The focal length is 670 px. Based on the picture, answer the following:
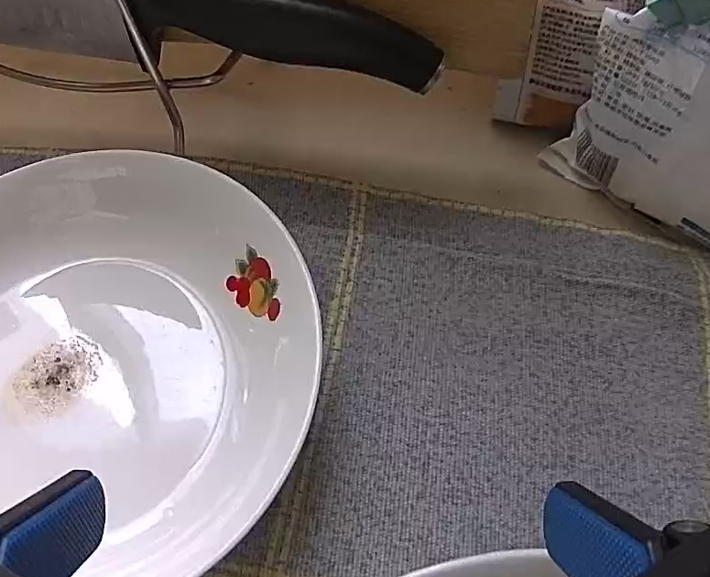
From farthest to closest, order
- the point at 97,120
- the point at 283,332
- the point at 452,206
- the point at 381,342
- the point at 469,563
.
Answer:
the point at 97,120
the point at 452,206
the point at 381,342
the point at 283,332
the point at 469,563

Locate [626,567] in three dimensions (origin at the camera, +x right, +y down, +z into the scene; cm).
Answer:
(4.3, 4.3, 9.4)

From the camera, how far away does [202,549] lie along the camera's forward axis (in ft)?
0.55

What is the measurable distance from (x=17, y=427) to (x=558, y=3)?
267 mm

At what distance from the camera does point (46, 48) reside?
0.889 ft

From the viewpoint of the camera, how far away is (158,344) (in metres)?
0.23

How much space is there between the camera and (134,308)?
24.1cm

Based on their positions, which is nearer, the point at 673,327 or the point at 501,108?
the point at 673,327

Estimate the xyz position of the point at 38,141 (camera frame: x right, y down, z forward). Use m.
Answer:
(-0.154, -0.074, 0.303)

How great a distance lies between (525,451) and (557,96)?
160 mm

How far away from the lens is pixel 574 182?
288 mm

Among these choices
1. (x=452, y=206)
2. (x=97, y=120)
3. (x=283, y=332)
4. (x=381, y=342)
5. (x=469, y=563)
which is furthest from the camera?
(x=97, y=120)

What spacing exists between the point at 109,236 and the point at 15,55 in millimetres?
180

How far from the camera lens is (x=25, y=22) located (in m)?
0.26

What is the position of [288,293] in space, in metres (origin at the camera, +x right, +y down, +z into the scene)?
(-0.022, 0.002, 0.221)

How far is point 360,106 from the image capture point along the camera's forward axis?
12.41 inches

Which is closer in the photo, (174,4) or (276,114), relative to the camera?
(174,4)

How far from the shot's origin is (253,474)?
185mm

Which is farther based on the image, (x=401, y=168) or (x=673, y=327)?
(x=401, y=168)

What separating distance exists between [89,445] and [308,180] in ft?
0.45

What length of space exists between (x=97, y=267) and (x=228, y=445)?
0.09 meters

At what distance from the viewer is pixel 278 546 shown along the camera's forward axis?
7.81 inches

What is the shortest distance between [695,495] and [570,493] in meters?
0.12
